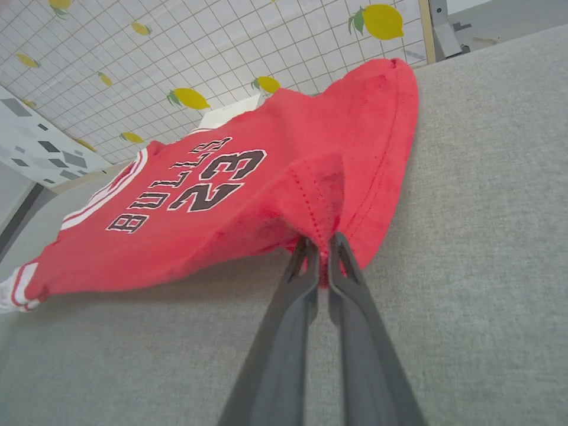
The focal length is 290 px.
Q1. Guess how far the table located at (525, 236) is from the lens.
A1. Depth: 0.136 meters.

Q2. Which is the closer of the two, the garment located at (200, 195) or the spot at (433, 323)?
A2. It looks like the spot at (433, 323) is nearer.

Q3. How distant is the spot at (456, 387) from the garment located at (200, 195)?
A3. 0.235 meters or so.

